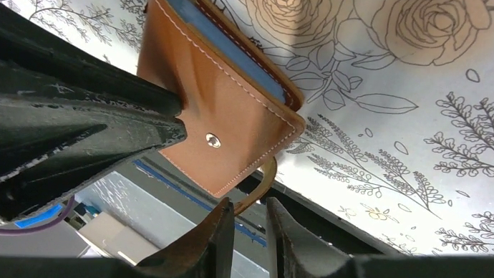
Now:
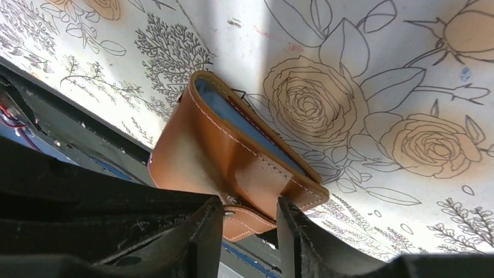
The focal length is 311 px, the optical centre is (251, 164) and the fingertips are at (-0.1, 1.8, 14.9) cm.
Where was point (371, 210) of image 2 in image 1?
[362, 129]
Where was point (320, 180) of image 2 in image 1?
[303, 98]
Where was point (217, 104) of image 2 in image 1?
[185, 8]
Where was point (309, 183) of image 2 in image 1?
[284, 109]
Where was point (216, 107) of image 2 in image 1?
[183, 10]
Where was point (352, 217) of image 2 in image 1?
[341, 143]
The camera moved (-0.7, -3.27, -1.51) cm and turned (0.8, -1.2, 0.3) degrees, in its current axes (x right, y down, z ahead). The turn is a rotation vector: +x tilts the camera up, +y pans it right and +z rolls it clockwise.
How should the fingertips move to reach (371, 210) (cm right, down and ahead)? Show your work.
Same point in image 1: (362, 129)
Lens distortion: small
With the camera's turn undone = (362, 129) rotated by (-0.8, 1.2, -0.3) degrees = (369, 133)
Disparity in y = 133 - 210 = -77 px
Pixels from centre = 133 - 164 = -31 px
Depth = (focal length * move down - pixels from centre * move ahead) / disparity = (311 * (-3.27) - (-31) * (-1.51)) / (-77) = (-1016.97 - 46.81) / (-77) = -1063.78 / (-77) = 13.8 cm
Right of the camera = (x - centre x) * depth / focal length = (371 - 251) * 13.8 / 311 = 5.3 cm
Down from the camera = (y - centre y) * depth / focal length = (210 - 164) * 13.8 / 311 = 2.0 cm
Offset = (right, down, depth) - fingertips = (5.3, 2.0, 13.8) - (-0.1, 1.8, 14.9) = (5.4, 0.2, -1.1) cm
Between the fingers? no
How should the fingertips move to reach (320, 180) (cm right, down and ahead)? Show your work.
Same point in image 1: (303, 98)
Lens distortion: small
With the camera's turn undone = (303, 98) rotated by (-0.8, 1.2, -0.3) degrees = (309, 102)
Disparity in y = 102 - 180 = -78 px
Pixels from centre = 102 - 164 = -62 px
Depth = (focal length * move down - pixels from centre * move ahead) / disparity = (311 * (-3.27) - (-62) * (-1.51)) / (-78) = (-1016.97 - 93.62) / (-78) = -1110.59 / (-78) = 14.2 cm
Right of the camera = (x - centre x) * depth / focal length = (320 - 251) * 14.2 / 311 = 3.2 cm
Down from the camera = (y - centre y) * depth / focal length = (180 - 164) * 14.2 / 311 = 0.7 cm
Offset = (right, down, depth) - fingertips = (3.2, 0.7, 14.2) - (-0.1, 1.8, 14.9) = (3.3, -1.1, -0.7) cm
Between the fingers? maybe
